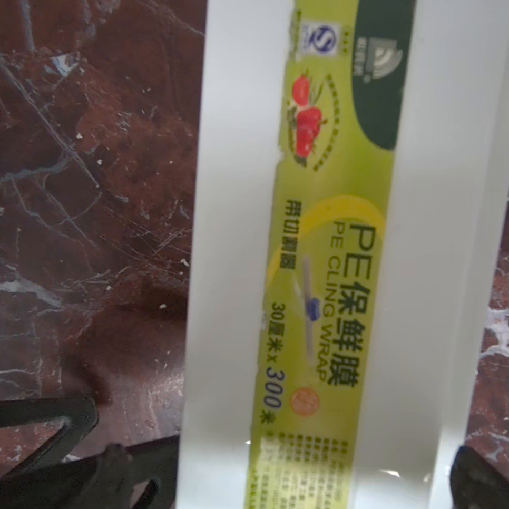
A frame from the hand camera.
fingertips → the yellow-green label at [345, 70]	9.4 cm
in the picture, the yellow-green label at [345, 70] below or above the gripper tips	above
